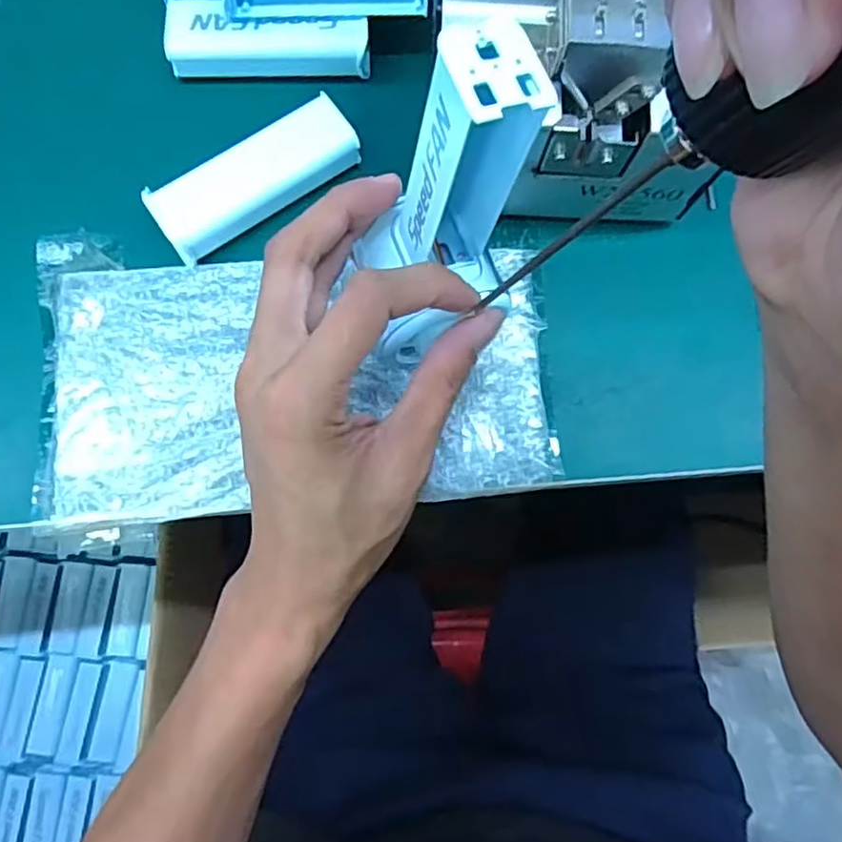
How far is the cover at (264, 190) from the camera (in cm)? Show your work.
Edges: (163, 235), (348, 120)
Real span ≈ 10.3 cm
Span in the image = sqrt((348 - 163)^2 + (235 - 120)^2) = 218 px
Focal length ≈ 680 px
Distance from the camera = focal length * real span / span in the image = 680 * 10.3 / 218 = 32.1 cm
